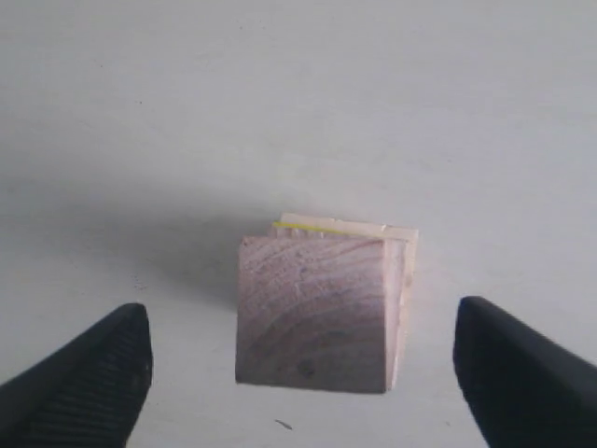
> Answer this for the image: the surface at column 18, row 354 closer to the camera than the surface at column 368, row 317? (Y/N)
N
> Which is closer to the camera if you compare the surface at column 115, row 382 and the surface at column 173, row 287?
surface at column 115, row 382
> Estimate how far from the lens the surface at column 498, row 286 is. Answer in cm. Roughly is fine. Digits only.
33
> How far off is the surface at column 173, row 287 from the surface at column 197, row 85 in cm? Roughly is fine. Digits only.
16
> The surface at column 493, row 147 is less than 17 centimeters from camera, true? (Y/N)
N
